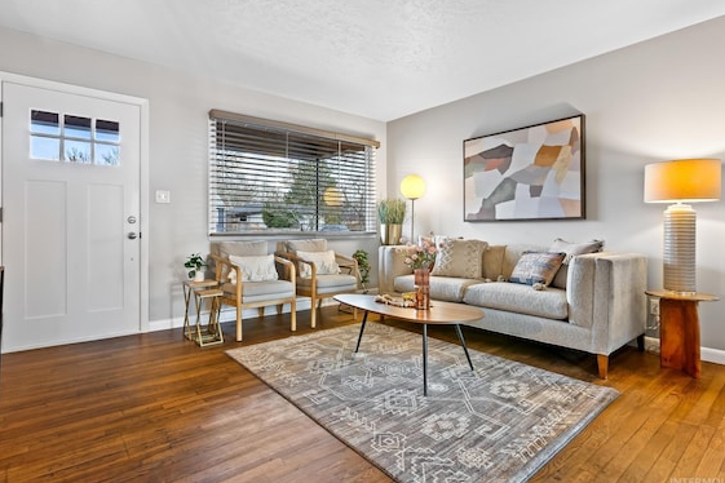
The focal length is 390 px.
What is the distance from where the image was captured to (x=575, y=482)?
1466 mm

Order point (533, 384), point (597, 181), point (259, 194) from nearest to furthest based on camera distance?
point (533, 384)
point (597, 181)
point (259, 194)

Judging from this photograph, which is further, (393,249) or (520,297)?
(393,249)

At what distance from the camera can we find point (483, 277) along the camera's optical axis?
3793 millimetres

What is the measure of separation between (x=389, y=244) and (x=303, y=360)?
7.63 ft

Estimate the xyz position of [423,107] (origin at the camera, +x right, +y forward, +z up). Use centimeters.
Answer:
(73, 478, 163)

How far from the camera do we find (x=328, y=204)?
4.81 metres

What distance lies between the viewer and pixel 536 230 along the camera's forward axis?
3.81 m

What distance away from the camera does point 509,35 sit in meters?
3.03

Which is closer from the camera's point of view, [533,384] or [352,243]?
[533,384]

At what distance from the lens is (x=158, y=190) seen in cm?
354

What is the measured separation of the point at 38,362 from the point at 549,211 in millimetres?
4335

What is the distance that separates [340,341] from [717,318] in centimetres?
277

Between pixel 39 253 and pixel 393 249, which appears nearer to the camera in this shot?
pixel 39 253

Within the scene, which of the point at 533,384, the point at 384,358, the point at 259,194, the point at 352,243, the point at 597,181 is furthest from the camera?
the point at 352,243

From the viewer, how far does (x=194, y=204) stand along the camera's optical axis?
3.78 meters

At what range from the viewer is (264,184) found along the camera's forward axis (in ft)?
13.9

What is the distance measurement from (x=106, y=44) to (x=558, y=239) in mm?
4243

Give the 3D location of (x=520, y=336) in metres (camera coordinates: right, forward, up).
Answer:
(1.18, 2.94, -0.72)

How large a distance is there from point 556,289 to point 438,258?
3.74ft

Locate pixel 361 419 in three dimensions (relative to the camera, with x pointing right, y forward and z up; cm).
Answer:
(-1, 191, -89)

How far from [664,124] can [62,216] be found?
4828mm

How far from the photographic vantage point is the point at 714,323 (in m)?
2.86
